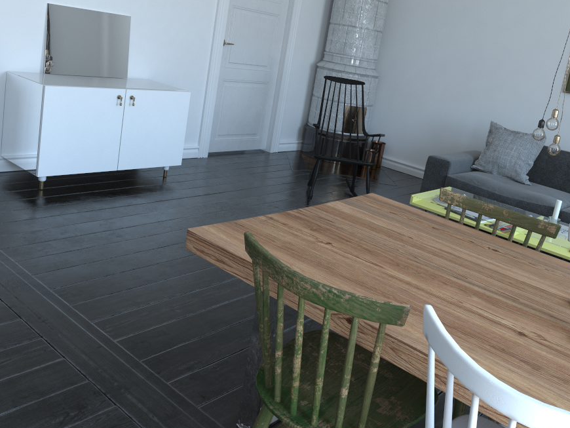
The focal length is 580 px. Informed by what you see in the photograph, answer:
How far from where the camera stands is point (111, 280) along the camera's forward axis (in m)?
2.91

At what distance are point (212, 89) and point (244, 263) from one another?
4.14 meters

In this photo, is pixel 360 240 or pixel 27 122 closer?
pixel 360 240

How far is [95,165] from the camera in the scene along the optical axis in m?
4.17

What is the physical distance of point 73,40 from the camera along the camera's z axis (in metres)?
4.27

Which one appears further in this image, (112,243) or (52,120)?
(52,120)

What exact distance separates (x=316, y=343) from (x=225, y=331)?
3.11 feet

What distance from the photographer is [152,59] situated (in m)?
4.87

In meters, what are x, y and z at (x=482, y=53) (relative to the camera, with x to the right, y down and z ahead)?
(2.04, -1.65, 5.74)

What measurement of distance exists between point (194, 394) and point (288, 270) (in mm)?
1075

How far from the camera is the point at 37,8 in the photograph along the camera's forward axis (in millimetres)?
4021

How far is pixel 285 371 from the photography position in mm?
1604

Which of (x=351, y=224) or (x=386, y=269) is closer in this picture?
(x=386, y=269)

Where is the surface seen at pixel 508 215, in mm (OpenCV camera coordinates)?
(842, 5, 2166)

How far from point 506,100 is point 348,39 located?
1.76 meters

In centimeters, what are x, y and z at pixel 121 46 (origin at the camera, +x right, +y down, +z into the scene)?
(-132, -135, 458)

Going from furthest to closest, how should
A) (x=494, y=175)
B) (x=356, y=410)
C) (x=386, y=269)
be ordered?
(x=494, y=175) > (x=386, y=269) > (x=356, y=410)

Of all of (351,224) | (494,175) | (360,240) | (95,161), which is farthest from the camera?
(494,175)

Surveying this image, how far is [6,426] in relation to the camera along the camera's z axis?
189cm

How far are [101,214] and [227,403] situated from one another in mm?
1974

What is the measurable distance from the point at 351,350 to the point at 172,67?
426 cm

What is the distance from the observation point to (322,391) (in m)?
1.54

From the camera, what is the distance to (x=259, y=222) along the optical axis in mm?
1880
